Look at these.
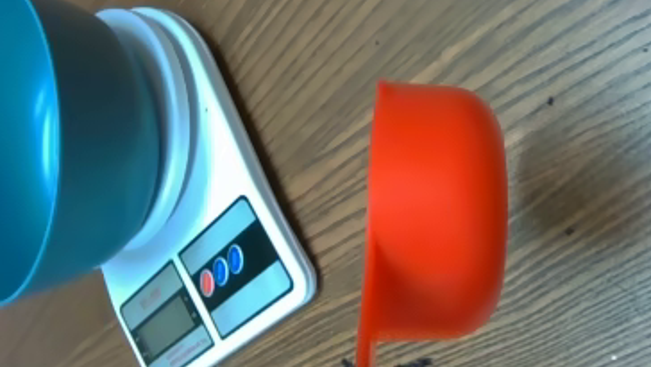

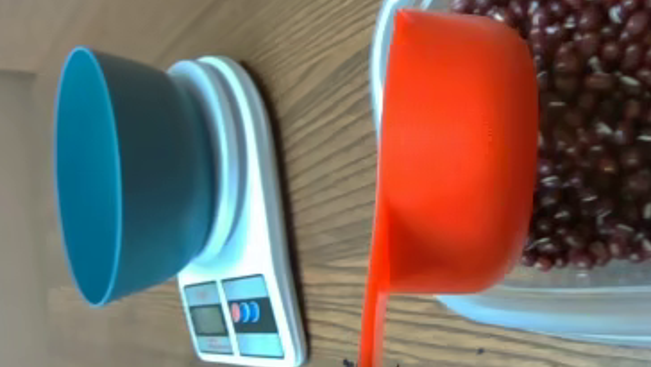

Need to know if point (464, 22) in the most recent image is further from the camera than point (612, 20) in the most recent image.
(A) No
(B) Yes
A
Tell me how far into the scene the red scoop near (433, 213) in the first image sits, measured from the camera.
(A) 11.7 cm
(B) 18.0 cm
A
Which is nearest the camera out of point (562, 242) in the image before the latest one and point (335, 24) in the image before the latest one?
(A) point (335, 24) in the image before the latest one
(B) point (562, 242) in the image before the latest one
B
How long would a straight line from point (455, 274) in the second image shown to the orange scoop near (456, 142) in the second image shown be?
2.5 cm
